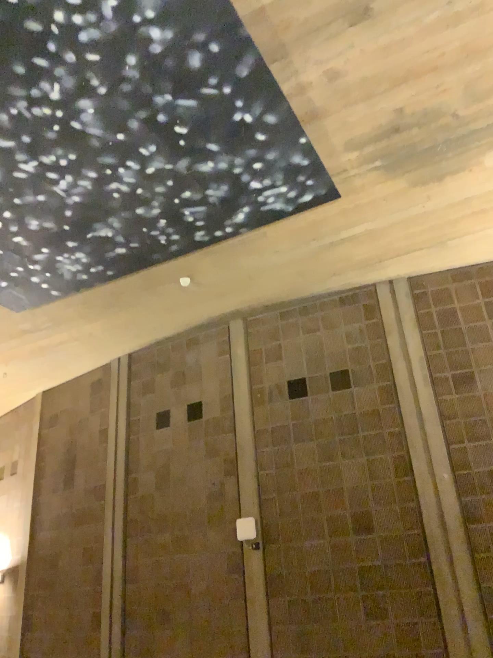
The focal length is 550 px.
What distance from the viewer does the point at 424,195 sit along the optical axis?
4.93 metres

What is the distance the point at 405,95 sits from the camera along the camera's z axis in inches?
154

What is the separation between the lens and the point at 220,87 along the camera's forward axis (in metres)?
3.66

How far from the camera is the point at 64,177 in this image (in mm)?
4316

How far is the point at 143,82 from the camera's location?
3582 millimetres

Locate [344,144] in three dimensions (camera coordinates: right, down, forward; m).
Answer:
(0.77, -1.39, 4.30)

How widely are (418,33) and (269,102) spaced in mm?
1035

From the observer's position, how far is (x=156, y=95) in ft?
12.1

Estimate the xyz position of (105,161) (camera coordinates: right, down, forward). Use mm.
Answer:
(-1072, -1225, 4207)

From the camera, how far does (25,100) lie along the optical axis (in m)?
3.65

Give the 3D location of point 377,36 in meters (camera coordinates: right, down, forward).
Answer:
(0.83, -1.80, 3.47)

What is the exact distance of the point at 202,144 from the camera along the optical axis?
4109mm

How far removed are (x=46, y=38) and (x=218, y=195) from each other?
1.86 meters

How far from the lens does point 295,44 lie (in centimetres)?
349
